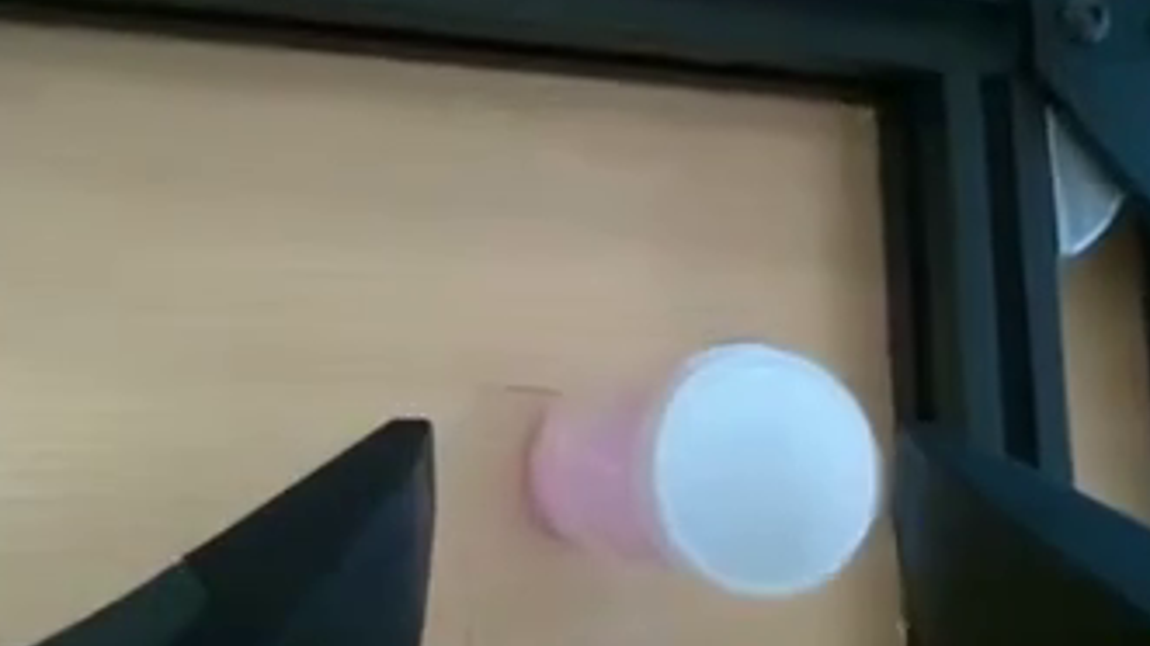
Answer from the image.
Query: check: width of the white cap at (766,449) < 0.6 inches? True or false?
Result: false
Query: Guess how far the white cap at (766,449) is from the lens. Measure in inches.
Result: ~4.9 inches
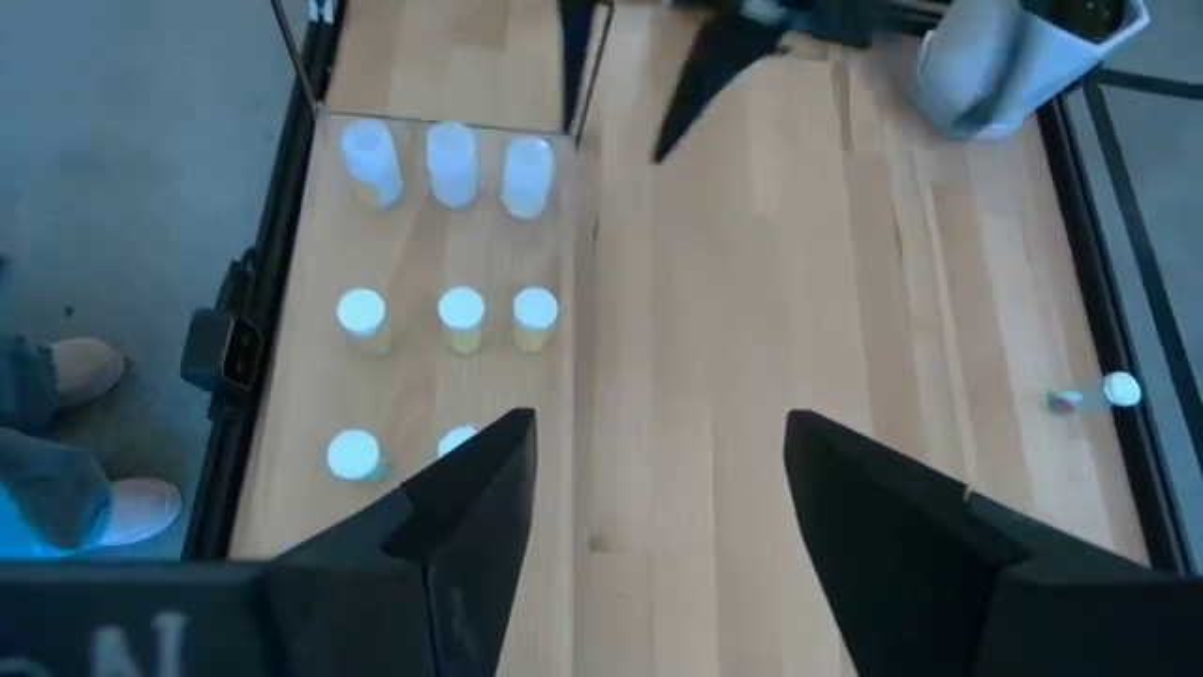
Query: check: width of the bottle at (369,151) < 0.6 inches? True or false?
Result: false
Query: Guess how far the white pot at (963,47) is from the lens. Measure in inches.
Result: ~22.1 inches
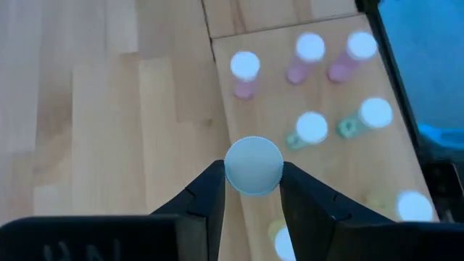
Query: Guess how far the white cap at (375,112) is from the lens. Measure in inches.
Result: ~8.0 inches
